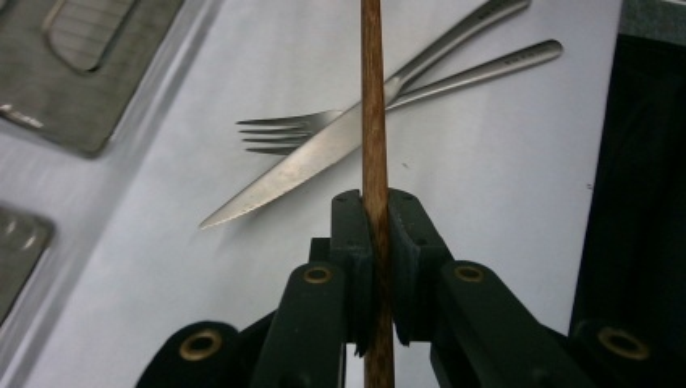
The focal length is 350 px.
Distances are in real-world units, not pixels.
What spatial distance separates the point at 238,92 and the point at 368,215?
0.465ft

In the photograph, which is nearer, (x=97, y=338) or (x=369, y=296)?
(x=369, y=296)

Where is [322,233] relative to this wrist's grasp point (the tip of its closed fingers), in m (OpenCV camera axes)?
(-0.020, 0.013, 0.068)

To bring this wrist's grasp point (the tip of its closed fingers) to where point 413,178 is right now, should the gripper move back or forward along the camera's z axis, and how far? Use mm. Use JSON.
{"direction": "forward", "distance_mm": 75}

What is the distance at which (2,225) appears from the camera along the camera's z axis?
0.515ft

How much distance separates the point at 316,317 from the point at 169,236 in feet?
0.499

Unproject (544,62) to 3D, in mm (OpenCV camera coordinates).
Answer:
(119, -78, 205)

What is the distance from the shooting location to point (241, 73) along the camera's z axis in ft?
0.683

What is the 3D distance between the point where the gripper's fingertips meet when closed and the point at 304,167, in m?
0.072

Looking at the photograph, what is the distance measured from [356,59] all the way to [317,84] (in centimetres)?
2.9

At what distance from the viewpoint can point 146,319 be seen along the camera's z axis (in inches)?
6.79

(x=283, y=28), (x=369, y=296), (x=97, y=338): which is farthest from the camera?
(x=283, y=28)

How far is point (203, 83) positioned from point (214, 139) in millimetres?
38

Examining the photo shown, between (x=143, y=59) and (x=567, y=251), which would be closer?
(x=567, y=251)

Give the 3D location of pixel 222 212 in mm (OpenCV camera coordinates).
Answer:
(-57, 9, 166)

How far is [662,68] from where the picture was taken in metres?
0.263

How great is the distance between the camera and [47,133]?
0.165 meters

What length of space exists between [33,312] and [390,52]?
0.236 metres

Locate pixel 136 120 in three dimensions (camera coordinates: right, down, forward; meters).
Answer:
(-0.119, -0.043, 0.202)

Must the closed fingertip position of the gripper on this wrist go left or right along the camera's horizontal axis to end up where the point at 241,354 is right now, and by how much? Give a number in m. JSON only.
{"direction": "left", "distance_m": 0.026}

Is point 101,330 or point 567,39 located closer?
point 101,330

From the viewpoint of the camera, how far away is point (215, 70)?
209 mm

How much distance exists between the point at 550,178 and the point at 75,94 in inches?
9.62

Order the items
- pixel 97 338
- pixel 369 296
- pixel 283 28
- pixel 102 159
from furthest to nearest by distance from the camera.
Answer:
pixel 283 28 → pixel 102 159 → pixel 97 338 → pixel 369 296

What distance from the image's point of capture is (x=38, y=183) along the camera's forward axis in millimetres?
193

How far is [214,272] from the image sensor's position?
0.584ft

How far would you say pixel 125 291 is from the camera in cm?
17.6
